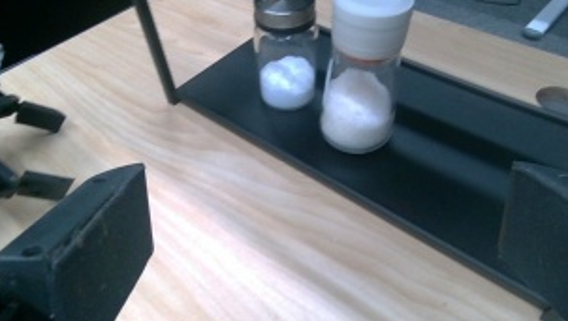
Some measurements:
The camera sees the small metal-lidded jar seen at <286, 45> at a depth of fourteen inches.
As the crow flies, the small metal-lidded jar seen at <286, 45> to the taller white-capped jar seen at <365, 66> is three inches.
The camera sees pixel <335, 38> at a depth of eleven inches.
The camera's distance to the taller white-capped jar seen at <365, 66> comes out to eleven inches.
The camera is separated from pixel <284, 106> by fifteen inches.
